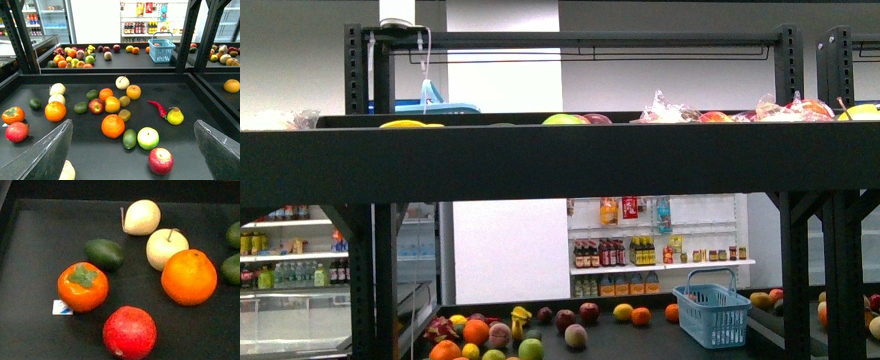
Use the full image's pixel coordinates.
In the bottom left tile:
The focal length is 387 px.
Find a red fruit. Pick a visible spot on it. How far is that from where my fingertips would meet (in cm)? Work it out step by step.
Where the fingertips would meet: at (121, 303), depth ≈ 10.2 cm
Red fruit: at (129, 331), depth ≈ 56.8 cm
Forward = object depth - fingertip depth = 56.8 - 10.2 = 46.6 cm
Right of the fingertips ≈ 5.3 cm
Down from the fingertips ≈ 13.9 cm
Distance = sqrt(forward^2 + right^2 + down^2) = sqrt(46.6^2 + 5.3^2 + 13.9^2) = 48.9 cm
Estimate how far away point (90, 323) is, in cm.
66.0
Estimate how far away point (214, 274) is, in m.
0.683
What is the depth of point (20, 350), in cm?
60.9
